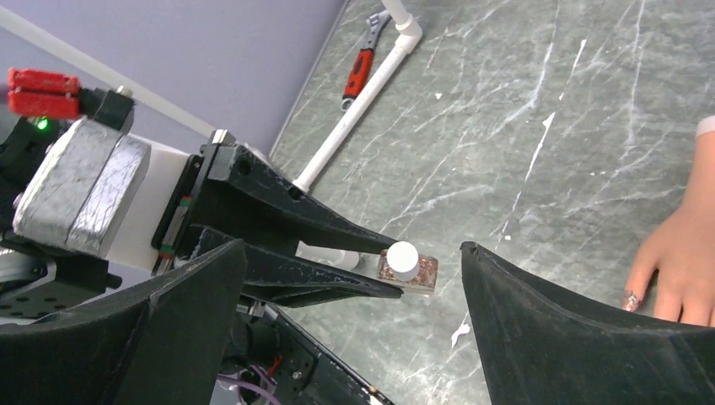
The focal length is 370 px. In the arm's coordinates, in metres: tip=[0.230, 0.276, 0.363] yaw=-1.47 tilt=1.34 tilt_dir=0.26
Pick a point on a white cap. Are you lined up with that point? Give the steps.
White cap: at (403, 256)
Spot straight below the gripper: (401, 267)
Error right in the image ≈ 0.002 m
Error up in the image ≈ 0.005 m
Image right, in the arm's axes = (cos(yaw), sin(yaw)) = (cos(-1.47), sin(-1.47)) = (0.101, -0.995)
Image up, in the arm's axes = (-sin(yaw), cos(yaw)) = (0.995, 0.101)
Move = error right × image right + error up × image up = 0.002 × (0.101, -0.995) + 0.005 × (0.995, 0.101) = (0.005, -0.001) m
Target = tip + move = (0.230, 0.276) + (0.005, -0.001) = (0.235, 0.275) m
Length of the move = √(0.005² + (-0.001)²) = 0.005 m
Lined up (within 0.02 m)? 0.005 < 0.02, so yes
